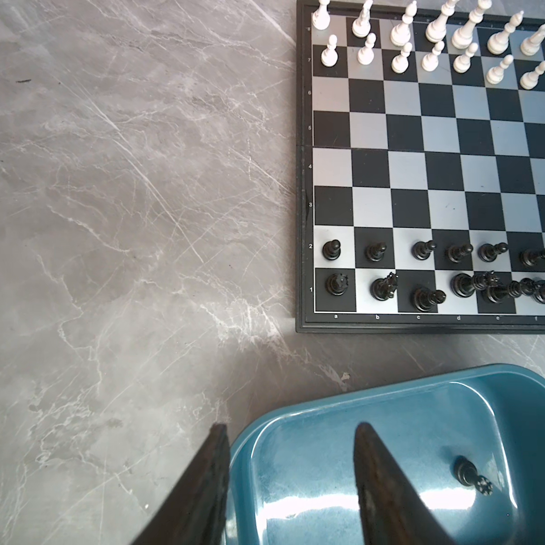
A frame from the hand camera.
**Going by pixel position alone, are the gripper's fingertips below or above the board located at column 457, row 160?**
below

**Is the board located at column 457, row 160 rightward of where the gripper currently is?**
yes

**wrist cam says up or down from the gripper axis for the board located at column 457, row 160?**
up

